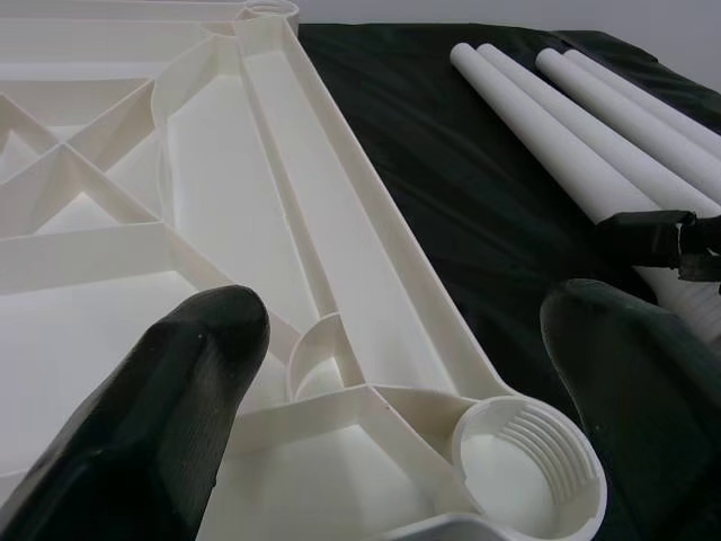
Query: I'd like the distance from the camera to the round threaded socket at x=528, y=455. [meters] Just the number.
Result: 0.169
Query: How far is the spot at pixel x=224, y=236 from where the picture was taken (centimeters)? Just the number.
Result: 24.3
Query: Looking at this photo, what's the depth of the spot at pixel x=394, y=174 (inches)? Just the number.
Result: 12.4
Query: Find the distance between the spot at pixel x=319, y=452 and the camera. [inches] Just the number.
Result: 6.3
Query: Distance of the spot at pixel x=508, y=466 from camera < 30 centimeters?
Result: Yep.
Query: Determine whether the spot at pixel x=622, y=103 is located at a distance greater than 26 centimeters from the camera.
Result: Yep.
